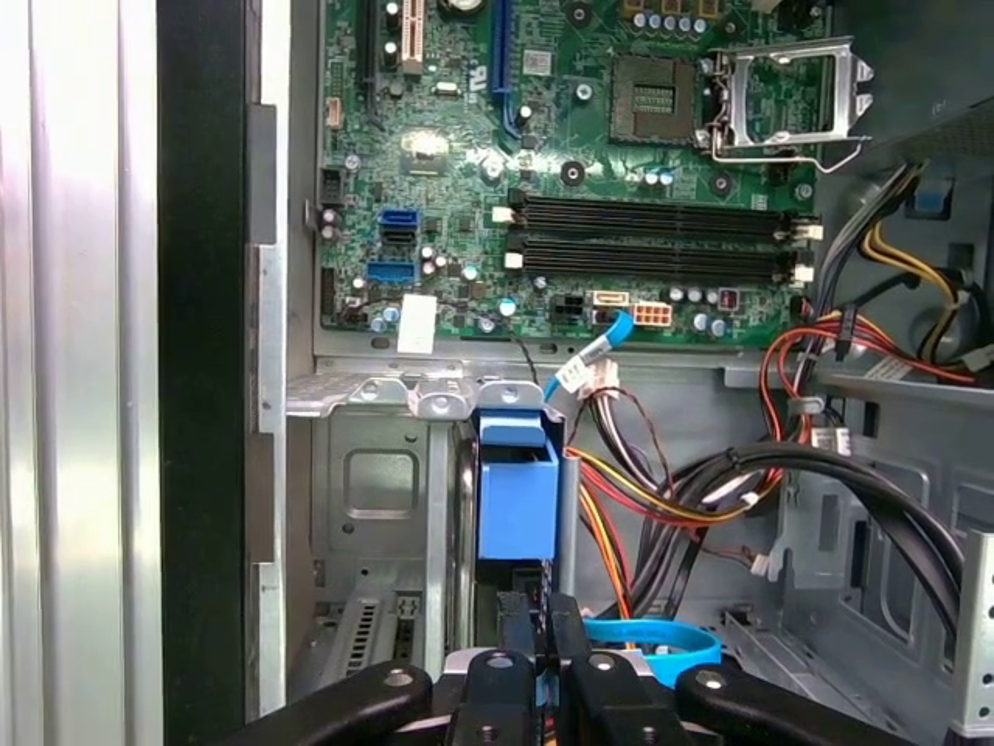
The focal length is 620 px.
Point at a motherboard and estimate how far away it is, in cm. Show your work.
Location: (519, 171)
Edge pixels: (322, 160), (814, 175)
Size in the image = √((814 - 322)² + (175 - 160)²) = 492 px
Actual size ≈ 24.1 cm
Distance = focal length × actual size / size in the image = 620 × 24.1 / 492 = 30.4 cm
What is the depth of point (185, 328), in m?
0.137
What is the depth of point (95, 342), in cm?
30.2
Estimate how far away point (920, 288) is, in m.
0.328
